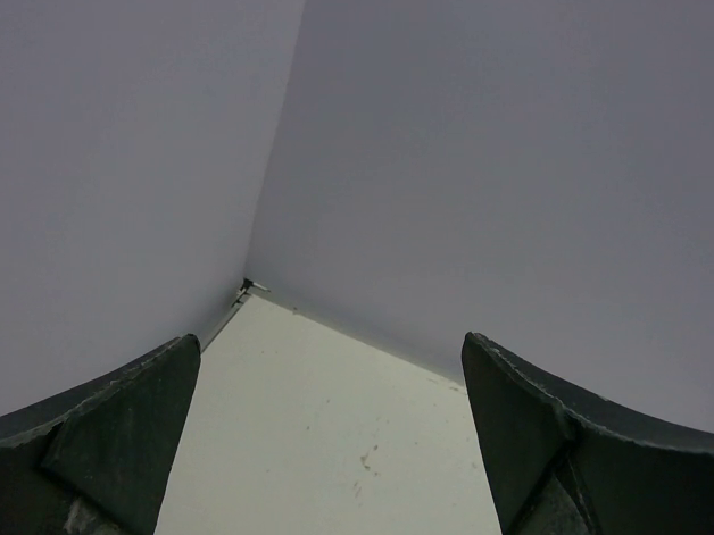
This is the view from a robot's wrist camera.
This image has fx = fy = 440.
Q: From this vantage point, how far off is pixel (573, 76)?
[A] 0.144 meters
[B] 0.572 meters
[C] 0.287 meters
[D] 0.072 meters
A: B
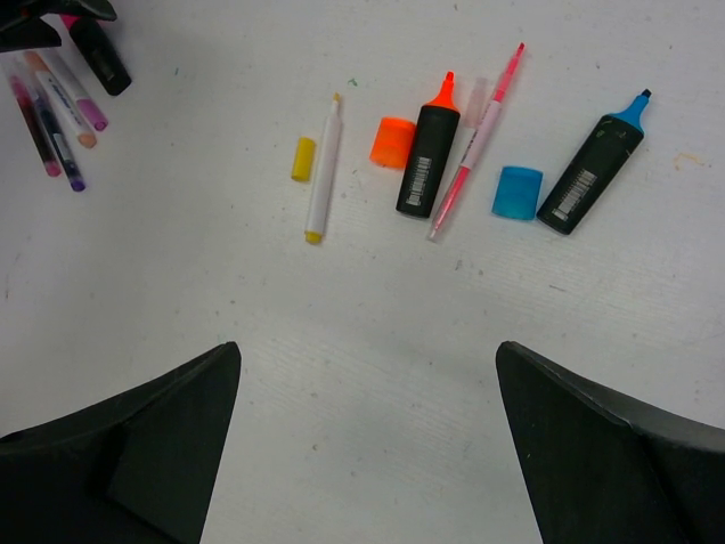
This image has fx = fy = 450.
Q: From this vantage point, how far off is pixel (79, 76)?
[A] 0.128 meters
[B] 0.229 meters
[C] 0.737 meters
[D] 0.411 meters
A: D
